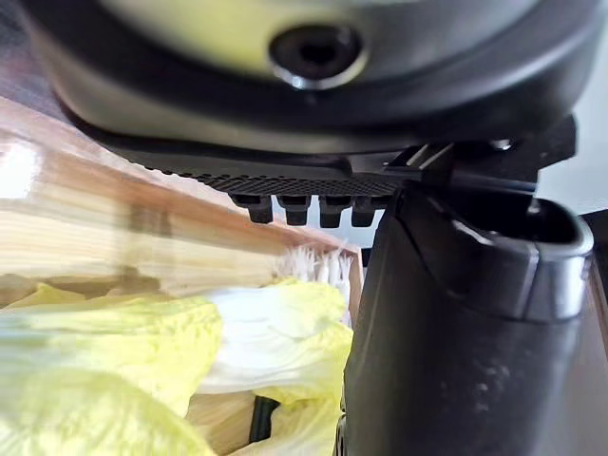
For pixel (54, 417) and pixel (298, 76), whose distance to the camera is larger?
pixel (54, 417)
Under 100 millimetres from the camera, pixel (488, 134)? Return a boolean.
True
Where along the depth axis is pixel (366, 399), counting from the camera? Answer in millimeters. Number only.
71
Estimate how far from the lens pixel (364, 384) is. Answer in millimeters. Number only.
72
